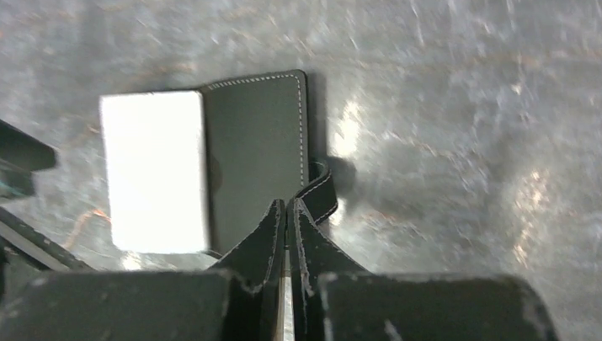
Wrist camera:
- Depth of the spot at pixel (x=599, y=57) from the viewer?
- Approximately 13.5 centimetres.
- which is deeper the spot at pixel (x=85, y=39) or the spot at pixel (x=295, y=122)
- The spot at pixel (x=85, y=39) is farther.
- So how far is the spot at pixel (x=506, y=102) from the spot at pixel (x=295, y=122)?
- approx 9.2 centimetres
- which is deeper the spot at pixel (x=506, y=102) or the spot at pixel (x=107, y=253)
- I think the spot at pixel (x=107, y=253).
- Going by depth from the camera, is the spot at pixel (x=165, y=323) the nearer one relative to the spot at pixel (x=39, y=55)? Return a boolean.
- True
